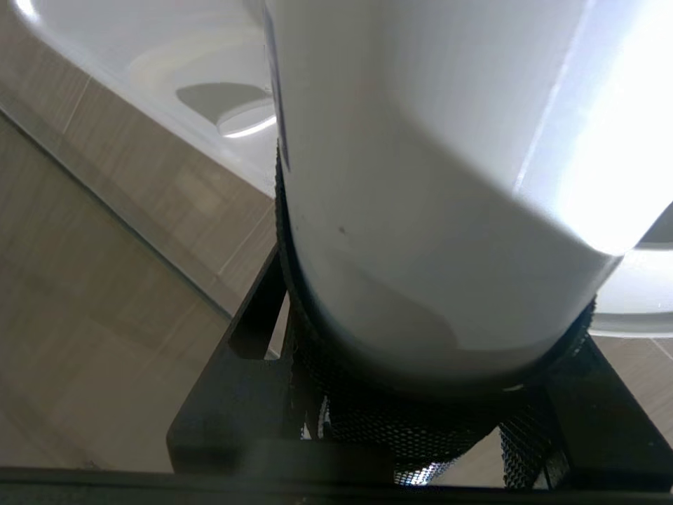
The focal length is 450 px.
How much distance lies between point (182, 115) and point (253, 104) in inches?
1.98

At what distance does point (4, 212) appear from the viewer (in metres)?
0.795

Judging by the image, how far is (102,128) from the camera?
0.671 m

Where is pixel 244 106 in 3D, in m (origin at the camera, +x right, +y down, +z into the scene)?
(-0.060, -0.095, 0.296)

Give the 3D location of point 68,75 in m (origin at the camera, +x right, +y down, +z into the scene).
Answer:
(-0.384, -0.253, 0.656)

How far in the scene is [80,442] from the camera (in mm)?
970

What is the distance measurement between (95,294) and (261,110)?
2.176 feet

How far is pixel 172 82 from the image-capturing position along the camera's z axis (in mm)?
296

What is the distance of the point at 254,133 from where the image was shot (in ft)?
0.991

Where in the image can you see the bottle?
(438, 176)

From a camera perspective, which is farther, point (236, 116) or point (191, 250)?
point (191, 250)

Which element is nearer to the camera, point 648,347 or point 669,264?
point 669,264

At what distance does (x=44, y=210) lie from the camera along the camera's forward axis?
0.771m

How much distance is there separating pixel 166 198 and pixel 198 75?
431 millimetres

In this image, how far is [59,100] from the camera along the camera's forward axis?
0.672 m

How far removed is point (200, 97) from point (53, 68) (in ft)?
1.662

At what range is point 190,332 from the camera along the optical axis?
792 millimetres
